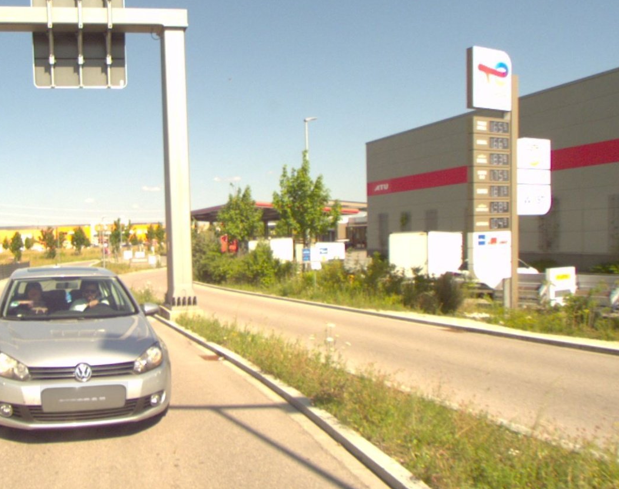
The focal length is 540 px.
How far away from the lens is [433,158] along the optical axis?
3887 cm

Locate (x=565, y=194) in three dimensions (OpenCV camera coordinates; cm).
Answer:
(1127, -232, 3133)

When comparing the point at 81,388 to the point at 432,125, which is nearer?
the point at 81,388

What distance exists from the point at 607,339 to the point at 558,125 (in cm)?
2271

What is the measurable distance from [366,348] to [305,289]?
386 inches

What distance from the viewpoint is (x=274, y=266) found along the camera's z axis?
25619 millimetres

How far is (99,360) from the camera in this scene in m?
4.20

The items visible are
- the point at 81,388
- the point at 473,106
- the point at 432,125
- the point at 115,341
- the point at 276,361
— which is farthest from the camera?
the point at 432,125

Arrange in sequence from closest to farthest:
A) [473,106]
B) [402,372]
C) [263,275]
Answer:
[402,372], [473,106], [263,275]

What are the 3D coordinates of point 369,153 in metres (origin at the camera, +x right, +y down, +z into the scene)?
(3.70, -6.79, 44.57)

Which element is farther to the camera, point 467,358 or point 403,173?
point 403,173

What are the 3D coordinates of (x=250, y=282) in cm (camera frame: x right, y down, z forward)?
(-287, 174, 2470)

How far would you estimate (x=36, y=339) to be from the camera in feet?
14.8

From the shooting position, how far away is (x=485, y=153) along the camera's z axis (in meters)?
14.3

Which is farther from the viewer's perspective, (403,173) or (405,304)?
(403,173)

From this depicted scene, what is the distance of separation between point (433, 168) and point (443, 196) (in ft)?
6.62

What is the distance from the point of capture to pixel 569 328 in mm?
12956

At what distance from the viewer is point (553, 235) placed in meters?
31.9

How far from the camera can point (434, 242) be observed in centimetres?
2356

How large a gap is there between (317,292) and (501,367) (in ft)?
31.3

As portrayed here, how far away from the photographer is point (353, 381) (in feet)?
23.7

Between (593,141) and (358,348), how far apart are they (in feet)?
77.6

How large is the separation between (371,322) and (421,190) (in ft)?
89.0
